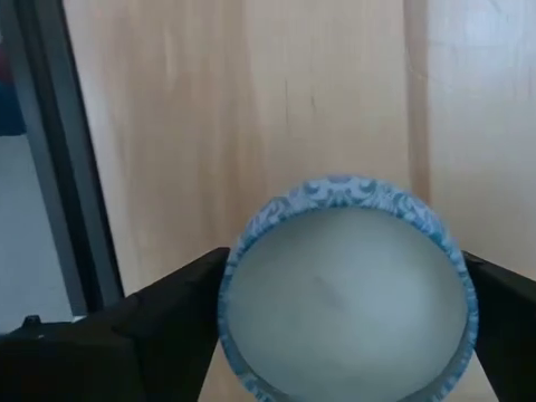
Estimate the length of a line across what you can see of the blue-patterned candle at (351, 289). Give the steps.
Actual span ~ 5.7 cm
Endpoints: (220, 289), (474, 289)
Apparent span = 474 - 220 = 254 px
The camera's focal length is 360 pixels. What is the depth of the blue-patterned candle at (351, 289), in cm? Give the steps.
Depth = focal length * actual span / apparent span = 360 * 5.7 / 254 = 8.1 cm
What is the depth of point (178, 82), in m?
0.105
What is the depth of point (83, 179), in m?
0.114
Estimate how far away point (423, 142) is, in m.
0.103
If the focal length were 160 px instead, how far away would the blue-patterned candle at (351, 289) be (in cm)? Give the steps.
Depth = focal length * actual span / apparent span = 160 * 5.7 / 254 = 3.6 cm
